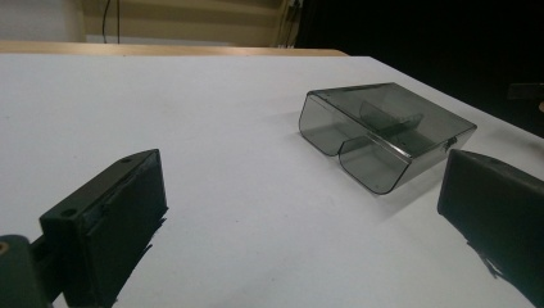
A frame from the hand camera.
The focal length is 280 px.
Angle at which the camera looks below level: 35 degrees
